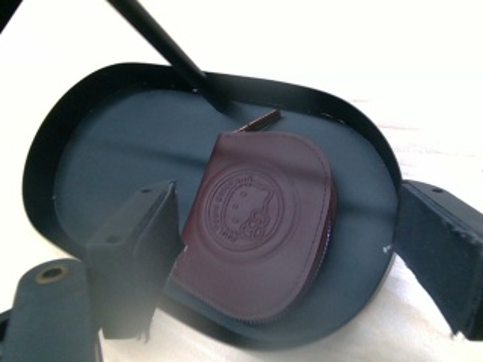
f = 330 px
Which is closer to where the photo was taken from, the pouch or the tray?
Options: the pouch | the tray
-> the pouch
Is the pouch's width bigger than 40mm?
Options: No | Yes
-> Yes
